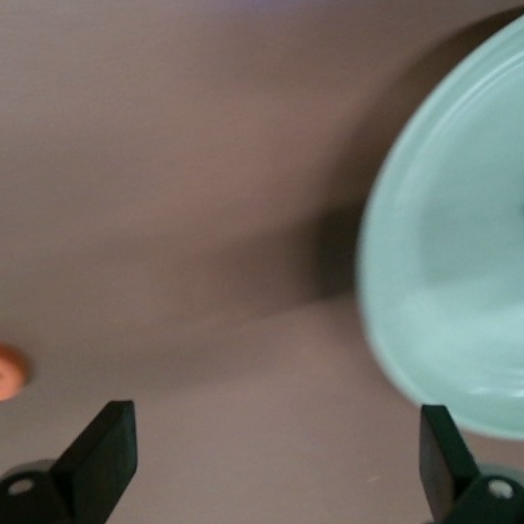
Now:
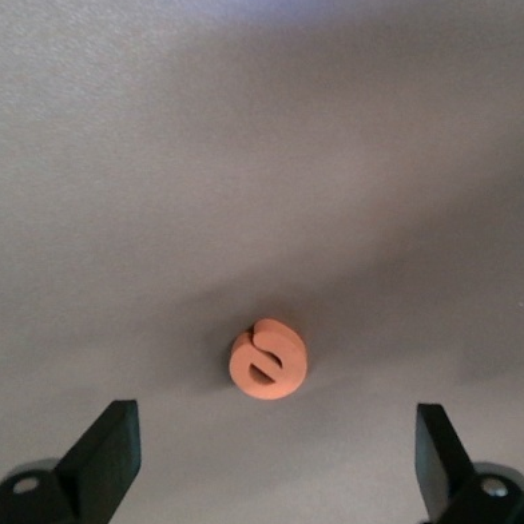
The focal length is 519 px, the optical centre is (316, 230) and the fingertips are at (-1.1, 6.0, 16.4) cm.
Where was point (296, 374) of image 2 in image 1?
[10, 386]
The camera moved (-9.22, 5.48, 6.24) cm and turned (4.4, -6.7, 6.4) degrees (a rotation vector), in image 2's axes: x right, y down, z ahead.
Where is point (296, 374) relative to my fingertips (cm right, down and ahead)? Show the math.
Match in image 1: (10, 386)
Lens distortion: small
Corrected for the turn = (10, 386) rotated by (-4.4, 6.7, -6.4) degrees = (100, 449)
Shift in x = 100 - 296 = -196 px
Pixels from centre = 100 - 316 = -216 px
Depth = (focal length * move right - pixels from centre * move ahead) / shift = (519 * (-9.22) - (-216) * 6.24) / (-196) = (-4785.18 - (-1347.84)) / (-196) = -3437.34 / (-196) = 17.5 cm
Right of the camera = (x - centre x) * depth / focal length = (296 - 316) * 17.5 / 519 = -0.7 cm
Down from the camera = (y - centre y) * depth / focal length = (374 - 230) * 17.5 / 519 = 4.9 cm
Offset = (right, down, depth) - fingertips = (-0.7, 4.9, 17.5) - (-1.1, 6.0, 16.4) = (0.4, -1.1, 1.1) cm
If I closed now, would that point be between the fingertips? maybe
